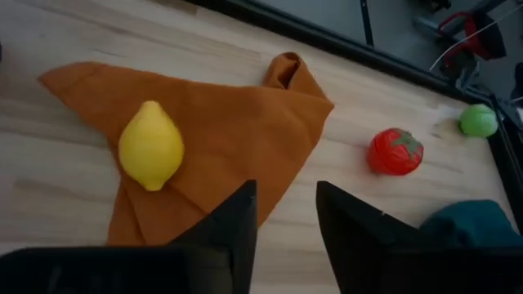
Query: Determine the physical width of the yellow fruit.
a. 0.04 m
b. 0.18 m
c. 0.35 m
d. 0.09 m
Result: a. 0.04 m
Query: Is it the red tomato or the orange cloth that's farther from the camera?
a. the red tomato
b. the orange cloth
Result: a. the red tomato
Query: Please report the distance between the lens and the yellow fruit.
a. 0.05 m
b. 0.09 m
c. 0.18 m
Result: c. 0.18 m
